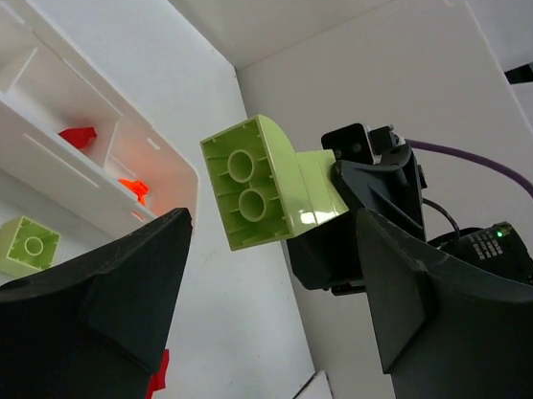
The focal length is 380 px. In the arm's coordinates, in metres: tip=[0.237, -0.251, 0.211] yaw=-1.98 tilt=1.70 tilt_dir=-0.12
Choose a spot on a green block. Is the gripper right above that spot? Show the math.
Green block: at (274, 192)
Where the gripper would land: (277, 215)
Error right in the image: about -0.008 m
Error up in the image: about 0.003 m
Image right, in the arm's axes = (cos(yaw), sin(yaw)) = (cos(-1.98), sin(-1.98)) = (-0.398, -0.917)
Image up, in the arm's axes = (-sin(yaw), cos(yaw)) = (0.917, -0.398)
Move = error right * image right + error up * image up = -0.008 * (-0.398, -0.917) + 0.003 * (0.917, -0.398) = (0.006, 0.006) m
Goal = tip + move = (0.237, -0.251) + (0.006, 0.006) = (0.243, -0.245) m
Length of the move = sqrt(0.006^2 + 0.006^2) = 0.008 m
Lined up (within 0.02 m)? 0.008 < 0.02, so yes
